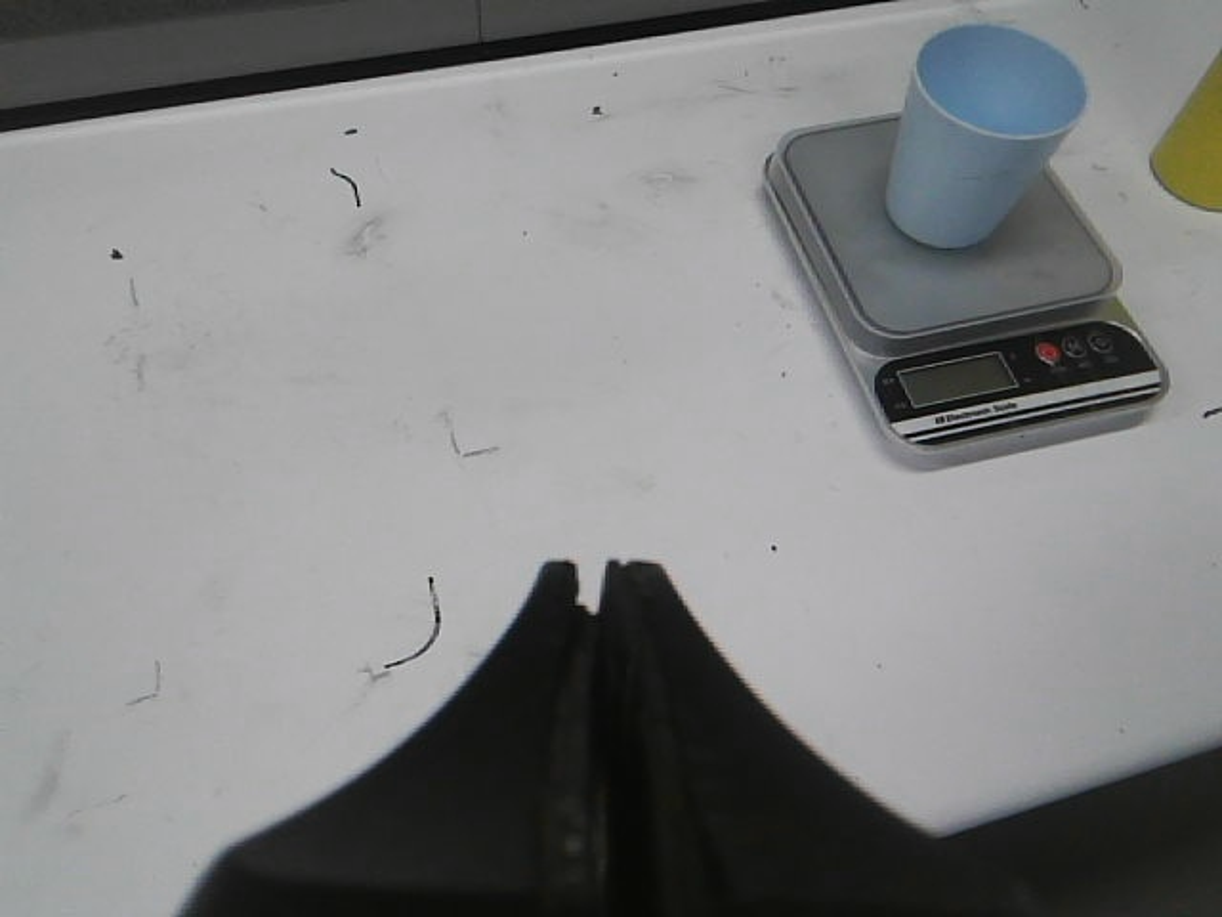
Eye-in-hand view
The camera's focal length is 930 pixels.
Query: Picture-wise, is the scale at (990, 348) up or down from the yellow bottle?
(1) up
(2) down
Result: 2
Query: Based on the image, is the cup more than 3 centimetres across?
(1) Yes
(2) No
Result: 1
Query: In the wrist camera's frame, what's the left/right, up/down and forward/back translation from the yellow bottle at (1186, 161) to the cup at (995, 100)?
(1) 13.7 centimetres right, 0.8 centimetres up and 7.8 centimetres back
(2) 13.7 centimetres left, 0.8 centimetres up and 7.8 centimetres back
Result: 2
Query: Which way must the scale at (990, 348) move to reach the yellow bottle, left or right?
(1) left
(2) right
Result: 2
